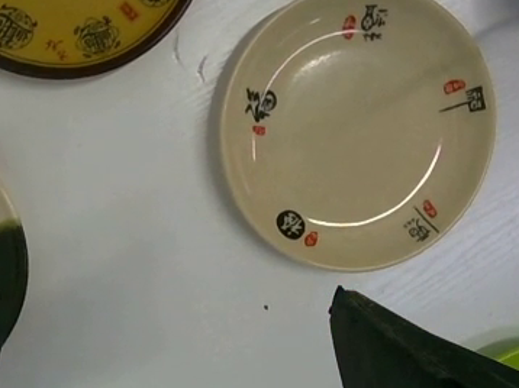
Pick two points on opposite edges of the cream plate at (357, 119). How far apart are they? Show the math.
True span ~ 15.2 cm
Edge pixels: (221, 126), (495, 126)
Span in pixels = 495 - 221 = 274 px
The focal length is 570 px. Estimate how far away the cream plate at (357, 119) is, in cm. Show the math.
Depth = focal length * true span / span in pixels = 570 * 15.2 / 274 = 31.6 cm
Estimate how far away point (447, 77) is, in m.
0.308
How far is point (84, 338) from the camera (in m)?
0.321
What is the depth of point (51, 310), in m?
0.316
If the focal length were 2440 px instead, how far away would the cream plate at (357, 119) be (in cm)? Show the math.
Depth = focal length * true span / span in pixels = 2440 * 15.2 / 274 = 135.4 cm
